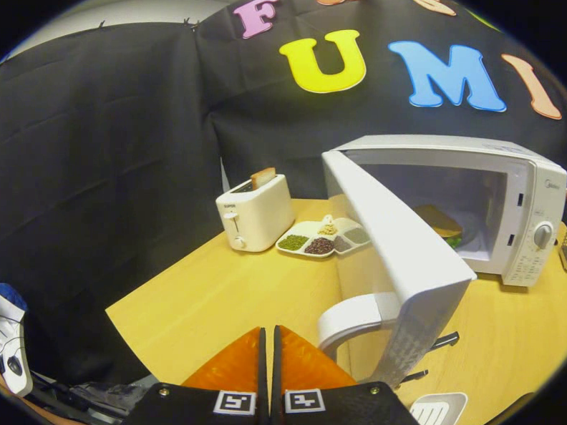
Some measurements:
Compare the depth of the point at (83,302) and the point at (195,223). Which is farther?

the point at (195,223)

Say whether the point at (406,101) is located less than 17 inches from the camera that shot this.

no

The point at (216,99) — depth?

approximately 37.5 inches

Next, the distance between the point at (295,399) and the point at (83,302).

approximately 39.5 inches

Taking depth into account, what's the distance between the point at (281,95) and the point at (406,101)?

approximately 18.2 inches

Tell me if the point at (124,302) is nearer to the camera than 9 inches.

no

